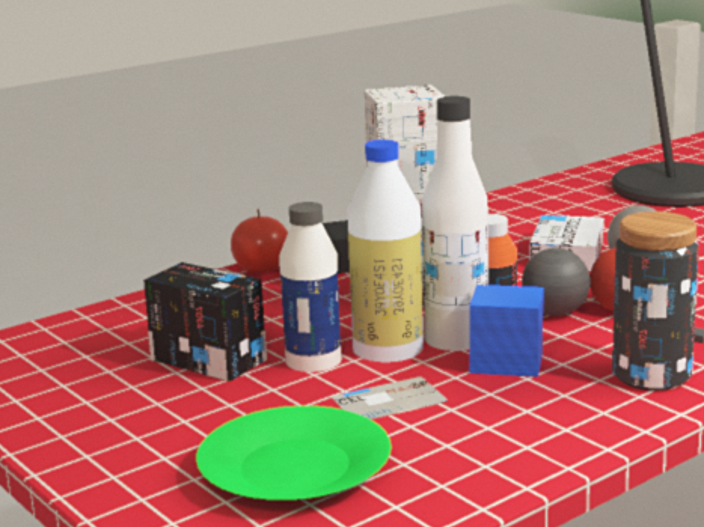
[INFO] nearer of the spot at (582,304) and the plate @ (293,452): the plate @ (293,452)
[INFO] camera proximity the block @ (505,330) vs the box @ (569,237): the block
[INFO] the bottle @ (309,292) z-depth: 115 cm
